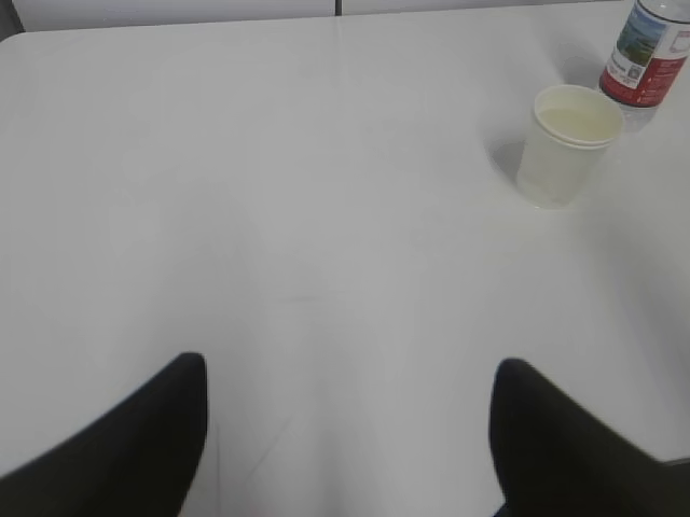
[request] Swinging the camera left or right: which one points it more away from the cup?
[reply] left
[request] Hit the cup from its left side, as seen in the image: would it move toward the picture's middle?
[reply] no
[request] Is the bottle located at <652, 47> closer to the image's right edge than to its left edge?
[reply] yes
